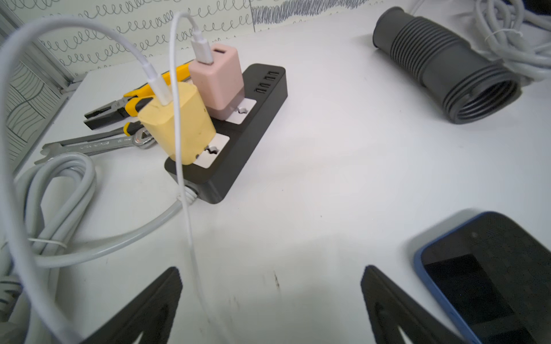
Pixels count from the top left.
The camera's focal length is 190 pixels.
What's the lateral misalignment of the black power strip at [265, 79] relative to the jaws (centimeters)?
left: 0.8 centimetres
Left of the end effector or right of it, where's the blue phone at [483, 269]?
right
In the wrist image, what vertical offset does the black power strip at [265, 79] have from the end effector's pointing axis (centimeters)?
up: 7.3 centimetres
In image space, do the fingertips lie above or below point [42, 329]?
above
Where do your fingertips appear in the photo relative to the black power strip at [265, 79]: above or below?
below
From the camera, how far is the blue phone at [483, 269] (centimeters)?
approx. 11.4 centimetres
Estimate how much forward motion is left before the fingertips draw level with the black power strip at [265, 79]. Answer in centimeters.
approx. 16.8 centimetres
